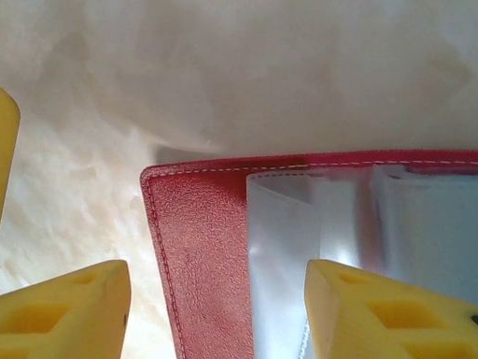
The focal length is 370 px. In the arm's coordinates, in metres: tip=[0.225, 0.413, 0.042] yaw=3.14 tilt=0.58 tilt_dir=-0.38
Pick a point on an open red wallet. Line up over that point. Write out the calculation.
Open red wallet: at (196, 265)
Going straight down, the gripper lands at: (252, 241)
Offset right in the picture ≈ -0.023 m
Offset up in the picture ≈ -0.018 m
Picture right, in the arm's axes = (cos(yaw), sin(yaw)) = (cos(3.14), sin(3.14)) = (-1.000, 0.002)
Picture up, in the arm's axes = (-sin(yaw), cos(yaw)) = (-0.002, -1.000)
Move = offset right · picture right + offset up · picture up = -0.023 · (-1.000, 0.002) + (-0.018) · (-0.002, -1.000) = (0.023, 0.018) m
Target = tip + move = (0.225, 0.413) + (0.023, 0.018) = (0.248, 0.431) m
Distance to move = √(0.023² + 0.018²) = 0.029 m
Lined up already (within 0.02 m)? 0.029 ≥ 0.02, so no
